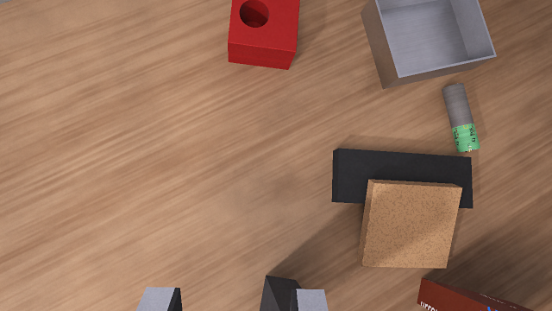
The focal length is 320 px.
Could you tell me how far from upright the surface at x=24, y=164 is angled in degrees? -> 90 degrees.
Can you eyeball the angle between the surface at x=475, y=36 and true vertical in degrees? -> 0 degrees.
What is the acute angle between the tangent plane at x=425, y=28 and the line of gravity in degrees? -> 90 degrees.
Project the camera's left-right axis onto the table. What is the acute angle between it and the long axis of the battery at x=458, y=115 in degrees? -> 79 degrees.
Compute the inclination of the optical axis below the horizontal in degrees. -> 80 degrees.
